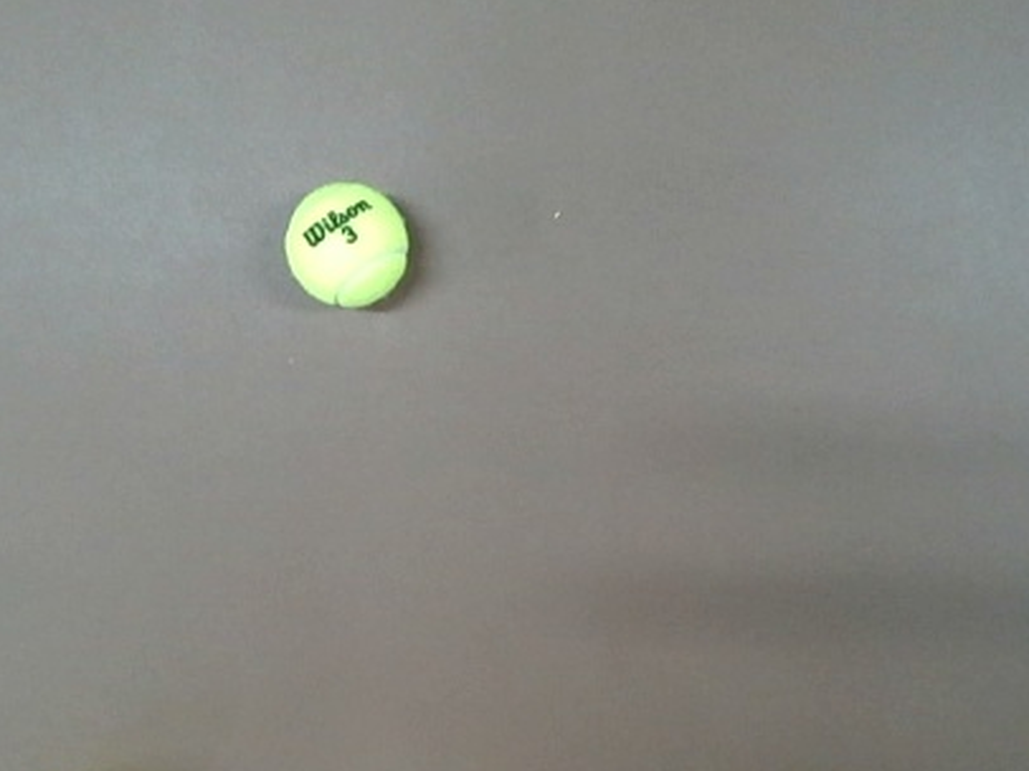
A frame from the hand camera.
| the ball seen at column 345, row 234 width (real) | 6.6cm |
